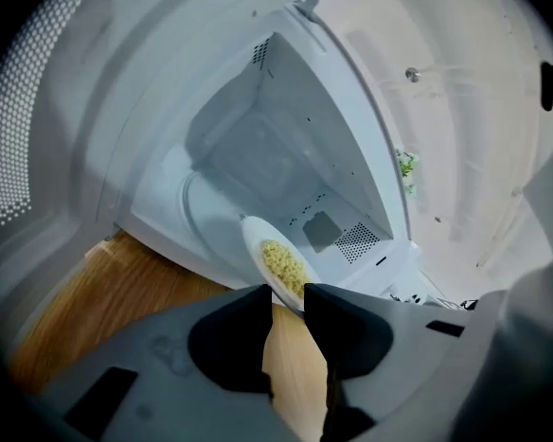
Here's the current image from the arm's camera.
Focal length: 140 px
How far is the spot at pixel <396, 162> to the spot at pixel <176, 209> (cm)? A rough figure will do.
24

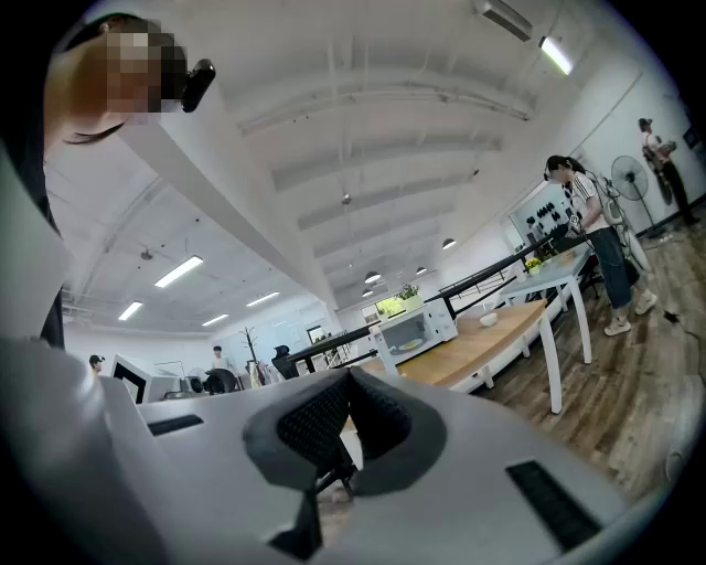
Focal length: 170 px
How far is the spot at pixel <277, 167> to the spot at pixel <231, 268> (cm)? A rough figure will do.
260

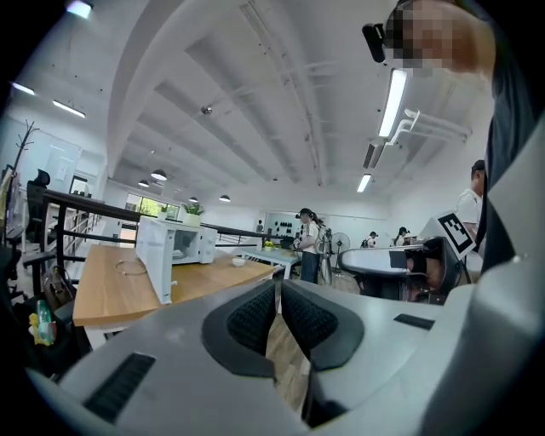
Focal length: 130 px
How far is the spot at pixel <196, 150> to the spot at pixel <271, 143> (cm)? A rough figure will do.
259

